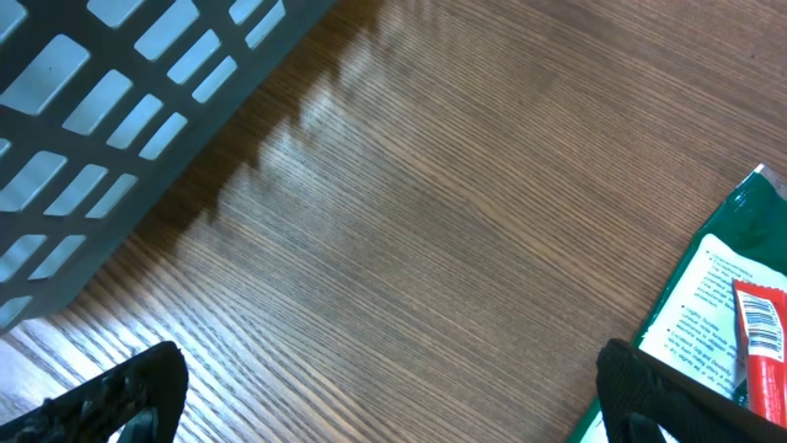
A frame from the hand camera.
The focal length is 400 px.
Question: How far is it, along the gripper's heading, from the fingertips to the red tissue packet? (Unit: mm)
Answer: approximately 92 millimeters

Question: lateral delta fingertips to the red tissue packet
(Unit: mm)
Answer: right 186 millimeters

